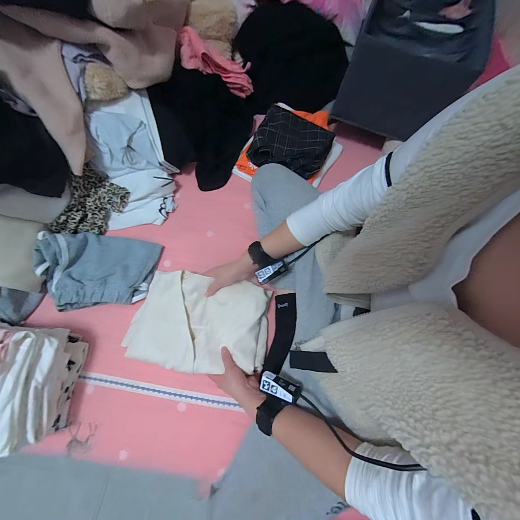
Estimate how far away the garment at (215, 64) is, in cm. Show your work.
Edge pixels: (178, 40), (253, 90)
Actual size: about 26.4 cm
Size in the image = sqrt((253 - 178)^2 + (90 - 40)^2) = 90 px
Focal length: about 230 px
Distance from the camera = focal length * actual size / size in the image = 230 * 26.4 / 90 = 67.5 cm
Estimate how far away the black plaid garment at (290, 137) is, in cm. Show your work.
Edge pixels: (256, 130), (325, 162)
Actual size: about 21.4 cm
Size in the image = sqrt((325 - 256)^2 + (162 - 130)^2) = 76 px
Distance from the camera = focal length * actual size / size in the image = 230 * 21.4 / 76 = 64.8 cm
